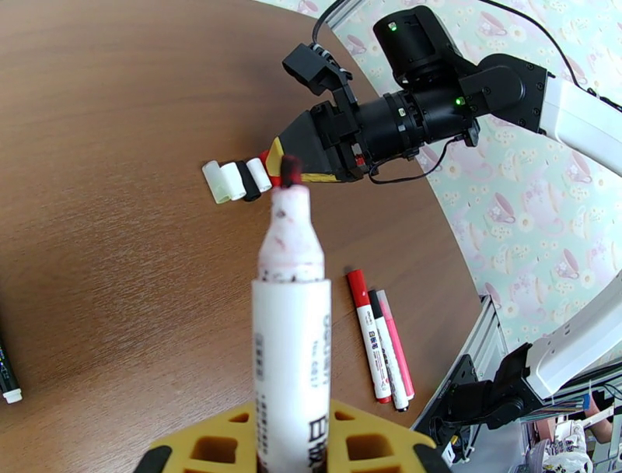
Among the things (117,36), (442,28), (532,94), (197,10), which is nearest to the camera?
(532,94)

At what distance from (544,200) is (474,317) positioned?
0.885 feet

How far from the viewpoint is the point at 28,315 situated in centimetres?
15.5

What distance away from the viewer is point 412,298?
40.7 cm

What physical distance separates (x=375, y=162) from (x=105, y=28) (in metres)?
0.346

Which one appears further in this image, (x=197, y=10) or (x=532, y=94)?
(x=197, y=10)

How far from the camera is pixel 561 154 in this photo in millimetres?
433

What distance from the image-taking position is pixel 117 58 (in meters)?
0.261

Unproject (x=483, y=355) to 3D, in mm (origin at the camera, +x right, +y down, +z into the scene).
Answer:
(342, 198, 495)

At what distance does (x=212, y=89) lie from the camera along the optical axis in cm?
32.6

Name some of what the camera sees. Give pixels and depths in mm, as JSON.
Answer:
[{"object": "white-barrelled pen", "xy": [291, 312], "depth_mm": 54}]

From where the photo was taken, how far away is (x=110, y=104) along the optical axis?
24.2 cm

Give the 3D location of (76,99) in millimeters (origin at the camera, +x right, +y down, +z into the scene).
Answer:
(-200, -134, 222)

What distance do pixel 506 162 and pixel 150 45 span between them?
2.053ft

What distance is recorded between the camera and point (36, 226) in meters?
0.177

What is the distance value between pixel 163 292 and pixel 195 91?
21.7 centimetres

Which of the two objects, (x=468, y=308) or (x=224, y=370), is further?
(x=468, y=308)

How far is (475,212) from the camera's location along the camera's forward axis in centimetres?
59.2
